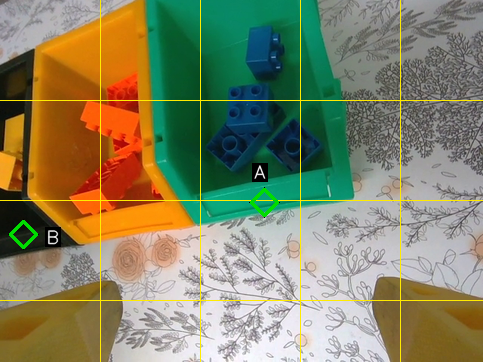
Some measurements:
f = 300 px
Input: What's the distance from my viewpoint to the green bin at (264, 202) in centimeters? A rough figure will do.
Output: 21
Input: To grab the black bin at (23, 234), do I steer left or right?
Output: left
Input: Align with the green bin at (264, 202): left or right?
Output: right
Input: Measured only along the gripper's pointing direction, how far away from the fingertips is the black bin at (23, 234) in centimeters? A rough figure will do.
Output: 16
